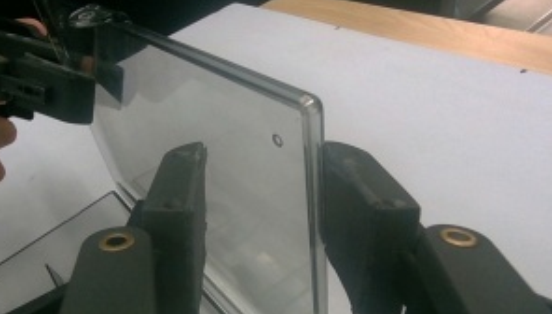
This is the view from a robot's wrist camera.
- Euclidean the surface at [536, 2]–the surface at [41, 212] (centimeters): 211.3
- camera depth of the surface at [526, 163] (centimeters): 28.2
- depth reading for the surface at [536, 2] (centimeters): 185.2
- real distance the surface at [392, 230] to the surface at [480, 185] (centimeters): 22.7
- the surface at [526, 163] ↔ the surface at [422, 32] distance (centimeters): 23.9
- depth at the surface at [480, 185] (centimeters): 27.3
